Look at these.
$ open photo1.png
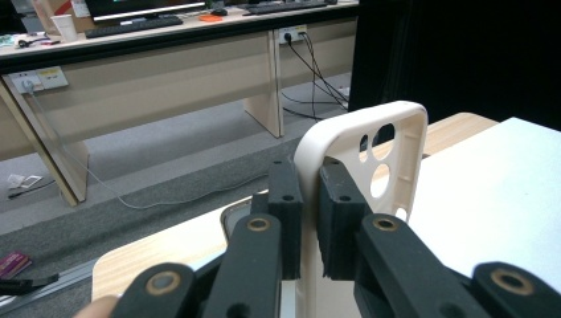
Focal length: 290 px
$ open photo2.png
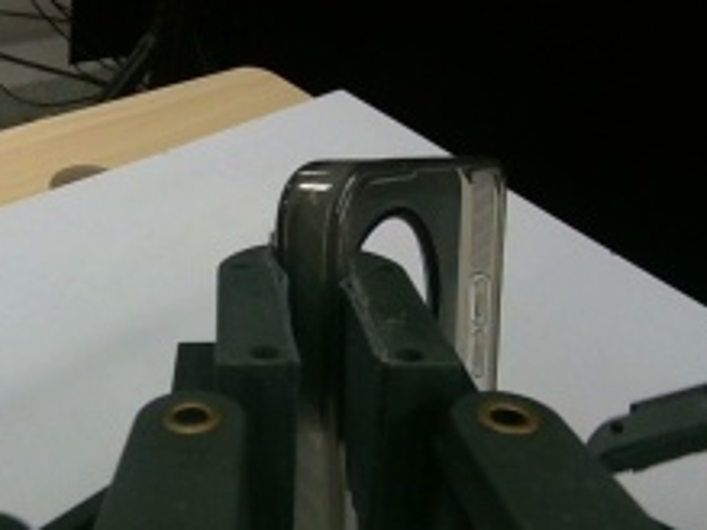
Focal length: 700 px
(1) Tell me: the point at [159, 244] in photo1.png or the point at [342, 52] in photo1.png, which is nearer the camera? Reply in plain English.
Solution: The point at [159, 244] in photo1.png is closer.
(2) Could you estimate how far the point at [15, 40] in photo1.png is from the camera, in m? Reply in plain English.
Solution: Roughly 1.32 meters.
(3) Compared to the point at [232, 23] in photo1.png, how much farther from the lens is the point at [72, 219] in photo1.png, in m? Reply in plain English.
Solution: 0.40 meters behind.
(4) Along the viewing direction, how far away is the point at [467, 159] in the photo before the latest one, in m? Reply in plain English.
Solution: Around 0.49 meters.
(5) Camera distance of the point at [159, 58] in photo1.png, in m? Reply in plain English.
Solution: Around 1.39 meters.
